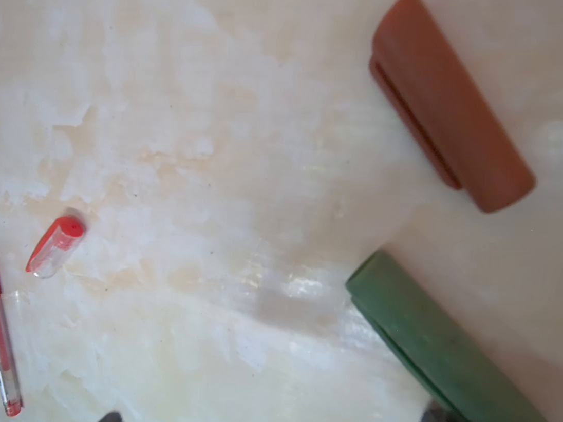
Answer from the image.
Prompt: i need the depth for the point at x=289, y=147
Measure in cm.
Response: I'd estimate 9.6 centimetres.

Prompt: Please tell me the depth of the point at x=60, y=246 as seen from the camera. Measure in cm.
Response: 14.3 centimetres.

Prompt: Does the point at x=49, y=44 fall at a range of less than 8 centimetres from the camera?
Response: Nope.

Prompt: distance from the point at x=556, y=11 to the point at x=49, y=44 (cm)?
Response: Around 15.1 centimetres.

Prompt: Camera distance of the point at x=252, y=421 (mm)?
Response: Around 125 millimetres.

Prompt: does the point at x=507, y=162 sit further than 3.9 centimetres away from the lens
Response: Yep.

